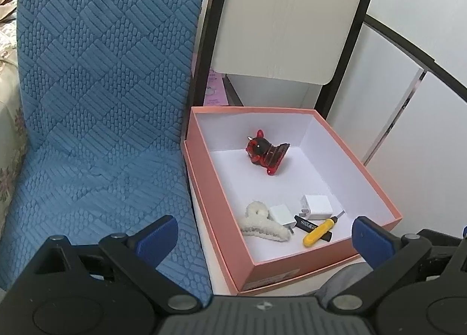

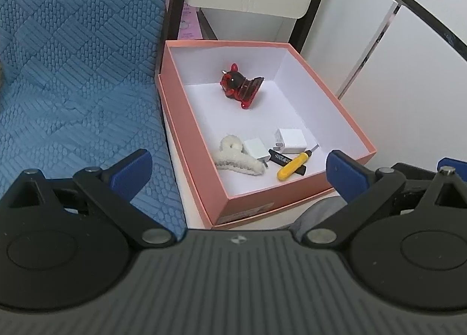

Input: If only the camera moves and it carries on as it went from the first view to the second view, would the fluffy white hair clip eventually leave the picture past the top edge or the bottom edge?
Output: the top edge
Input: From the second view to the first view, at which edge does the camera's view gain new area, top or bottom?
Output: top
